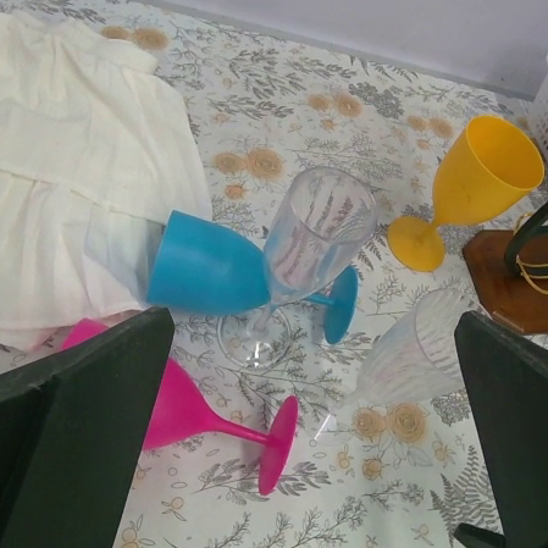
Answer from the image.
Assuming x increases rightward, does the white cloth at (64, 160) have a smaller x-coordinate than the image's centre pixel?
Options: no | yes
yes

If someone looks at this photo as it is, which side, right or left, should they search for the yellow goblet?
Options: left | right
right

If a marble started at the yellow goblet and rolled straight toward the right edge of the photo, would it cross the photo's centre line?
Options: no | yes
no

